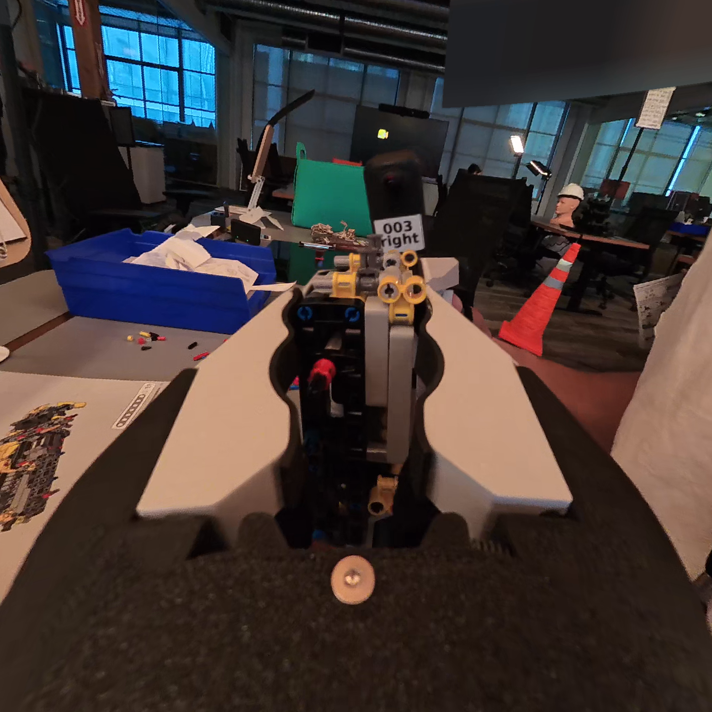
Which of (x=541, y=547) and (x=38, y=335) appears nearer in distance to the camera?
(x=541, y=547)

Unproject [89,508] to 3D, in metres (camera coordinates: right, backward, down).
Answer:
(-0.045, -0.065, 0.025)

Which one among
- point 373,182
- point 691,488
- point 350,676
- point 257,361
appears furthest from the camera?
point 373,182

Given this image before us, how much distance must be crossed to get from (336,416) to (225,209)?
1.29 metres

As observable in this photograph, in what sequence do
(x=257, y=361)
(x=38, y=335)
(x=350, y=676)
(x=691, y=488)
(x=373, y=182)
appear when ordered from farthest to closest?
(x=38, y=335), (x=373, y=182), (x=691, y=488), (x=257, y=361), (x=350, y=676)

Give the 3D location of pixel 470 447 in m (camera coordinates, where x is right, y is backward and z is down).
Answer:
(0.023, -0.074, 0.018)

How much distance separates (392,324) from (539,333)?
2525mm

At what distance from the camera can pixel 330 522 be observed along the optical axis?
15.2 cm

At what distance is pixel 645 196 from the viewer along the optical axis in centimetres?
442.9

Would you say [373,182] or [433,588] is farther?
[373,182]

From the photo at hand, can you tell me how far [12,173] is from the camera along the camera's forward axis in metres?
2.60

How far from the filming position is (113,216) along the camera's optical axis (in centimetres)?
109.8

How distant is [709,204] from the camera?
13.674 ft

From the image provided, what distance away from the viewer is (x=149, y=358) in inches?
19.96

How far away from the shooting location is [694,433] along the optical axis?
219mm

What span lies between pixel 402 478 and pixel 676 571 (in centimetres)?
8.9

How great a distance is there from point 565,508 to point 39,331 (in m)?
0.67

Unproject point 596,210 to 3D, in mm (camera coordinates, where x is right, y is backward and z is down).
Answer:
(2106, -3090, -1286)

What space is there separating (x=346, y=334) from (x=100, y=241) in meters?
0.70

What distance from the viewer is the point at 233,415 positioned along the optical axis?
8.1 cm

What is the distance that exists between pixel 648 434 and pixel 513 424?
240mm

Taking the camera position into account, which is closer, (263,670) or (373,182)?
(263,670)

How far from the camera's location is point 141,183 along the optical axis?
14.845 ft
